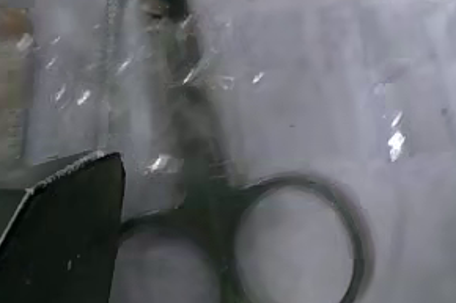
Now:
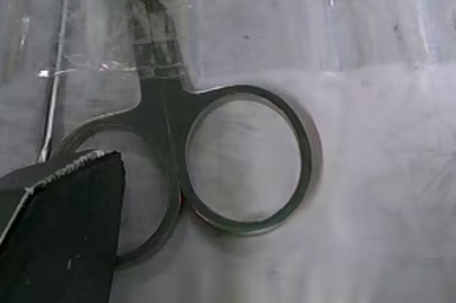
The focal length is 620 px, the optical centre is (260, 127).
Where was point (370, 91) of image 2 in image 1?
[421, 183]
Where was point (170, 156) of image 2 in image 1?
[223, 260]
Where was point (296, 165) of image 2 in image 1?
[348, 261]
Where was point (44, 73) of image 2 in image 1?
hidden
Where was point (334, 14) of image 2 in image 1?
[379, 100]
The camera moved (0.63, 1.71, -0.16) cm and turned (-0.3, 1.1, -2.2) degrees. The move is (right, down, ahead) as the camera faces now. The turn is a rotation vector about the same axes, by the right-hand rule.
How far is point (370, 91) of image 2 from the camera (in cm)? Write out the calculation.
Match in image 1: (421, 183)
Lens distortion: small
With the camera's turn undone = (421, 183) rotated by (0.3, -1.1, 2.2) degrees = (406, 185)
Shift in y = 185 - 91 = 94 px
Pixels from centre = 185 - 127 = 58 px
Depth = (focal length * move down - pixels from centre * move ahead) / shift = (620 * 1.71 - 58 * (-0.16)) / 94 = (1060.2 - (-9.28)) / 94 = 1069.48 / 94 = 11.4 cm
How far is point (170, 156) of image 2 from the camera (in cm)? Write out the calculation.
Match in image 1: (223, 260)
Lens distortion: small
With the camera's turn undone = (223, 260) rotated by (0.3, -1.1, 2.2) degrees = (206, 255)
Shift in y = 255 - 156 = 99 px
Pixels from centre = 255 - 127 = 128 px
Depth = (focal length * move down - pixels from centre * move ahead) / shift = (620 * 1.71 - 128 * (-0.16)) / 99 = (1060.2 - (-20.48)) / 99 = 1080.68 / 99 = 10.9 cm
